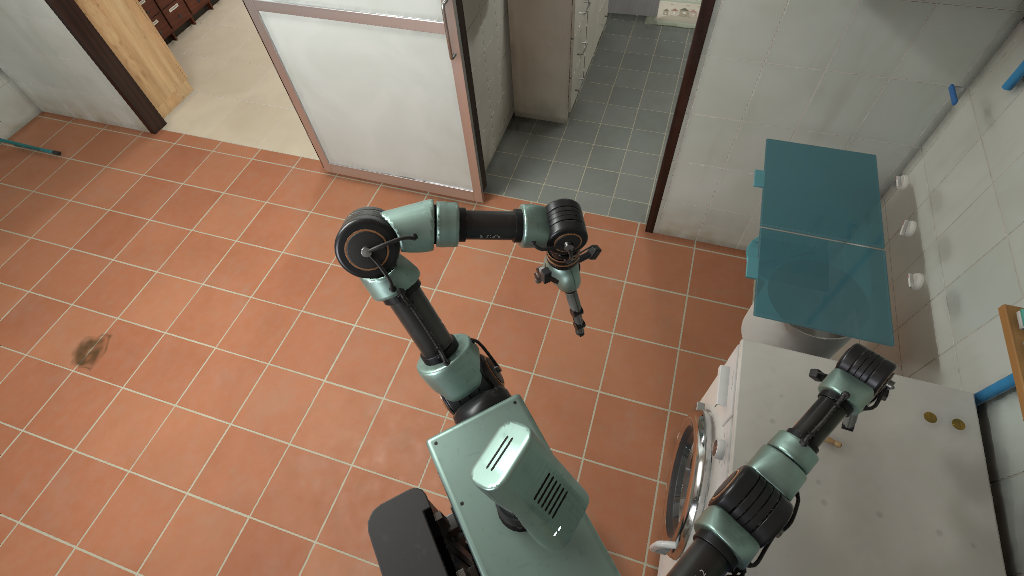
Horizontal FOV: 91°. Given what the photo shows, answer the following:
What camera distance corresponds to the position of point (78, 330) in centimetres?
254.0

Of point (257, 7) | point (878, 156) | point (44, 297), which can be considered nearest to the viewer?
point (878, 156)

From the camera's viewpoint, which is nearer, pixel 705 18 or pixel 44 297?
pixel 705 18

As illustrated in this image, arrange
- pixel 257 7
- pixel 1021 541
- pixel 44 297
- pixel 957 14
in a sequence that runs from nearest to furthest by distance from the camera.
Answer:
pixel 1021 541
pixel 957 14
pixel 257 7
pixel 44 297

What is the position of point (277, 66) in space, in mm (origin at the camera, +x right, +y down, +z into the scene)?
(-1148, -1084, 2487)

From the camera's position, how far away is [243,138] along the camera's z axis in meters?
3.303

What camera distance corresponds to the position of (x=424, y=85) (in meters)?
2.315

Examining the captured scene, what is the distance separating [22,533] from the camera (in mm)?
2017

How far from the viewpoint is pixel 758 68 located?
5.989 ft

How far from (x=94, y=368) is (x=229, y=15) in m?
3.199

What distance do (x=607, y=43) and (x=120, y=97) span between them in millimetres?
3224

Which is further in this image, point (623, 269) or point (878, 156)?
point (623, 269)

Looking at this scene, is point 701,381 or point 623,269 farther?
point 623,269

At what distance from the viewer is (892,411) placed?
124.6cm

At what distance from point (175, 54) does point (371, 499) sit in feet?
12.573

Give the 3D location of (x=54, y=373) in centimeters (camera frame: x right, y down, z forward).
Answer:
(-217.2, 40.6, 241.2)

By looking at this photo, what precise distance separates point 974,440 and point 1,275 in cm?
420.3

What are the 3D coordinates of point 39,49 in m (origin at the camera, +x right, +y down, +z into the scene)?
(-2.818, -1.422, 3.030)

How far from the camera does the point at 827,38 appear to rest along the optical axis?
1678 mm

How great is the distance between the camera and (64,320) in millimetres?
2579

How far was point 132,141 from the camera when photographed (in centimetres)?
335.1

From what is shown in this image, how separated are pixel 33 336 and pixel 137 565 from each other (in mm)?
1401

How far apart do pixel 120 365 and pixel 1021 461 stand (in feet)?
10.689
